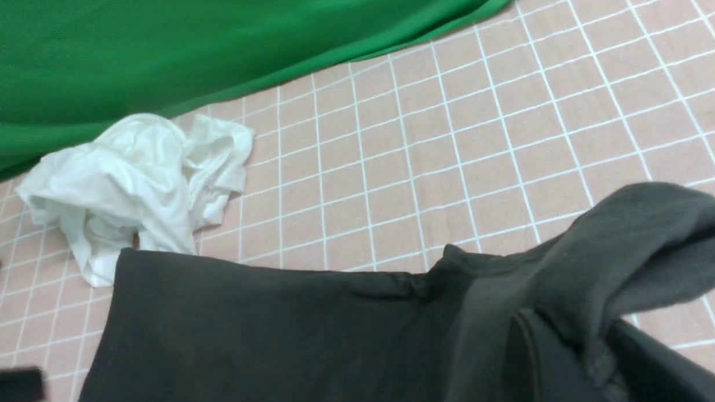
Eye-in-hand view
What depth would a depth sensor at the camera report for the point at x=341, y=258?
[A] 0.51 metres [B] 0.32 metres
-> A
So how far away from us is the point at x=266, y=268 in this picture?
[A] 0.51 metres [B] 0.33 metres
-> A
How far from the camera would you say the point at x=237, y=249 is?
[A] 0.98 metres [B] 0.56 metres
-> B
